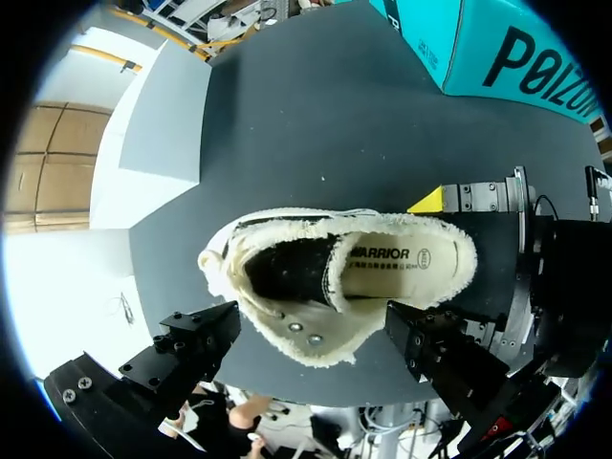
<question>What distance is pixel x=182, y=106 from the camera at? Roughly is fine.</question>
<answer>About 23 cm.</answer>
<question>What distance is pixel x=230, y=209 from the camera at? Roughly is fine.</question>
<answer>About 25 cm.</answer>
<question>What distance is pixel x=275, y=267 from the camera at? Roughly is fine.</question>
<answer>About 16 cm.</answer>
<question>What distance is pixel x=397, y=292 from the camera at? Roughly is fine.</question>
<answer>About 16 cm.</answer>
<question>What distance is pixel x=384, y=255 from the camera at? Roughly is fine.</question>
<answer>About 16 cm.</answer>
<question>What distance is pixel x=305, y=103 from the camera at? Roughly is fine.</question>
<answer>About 21 cm.</answer>
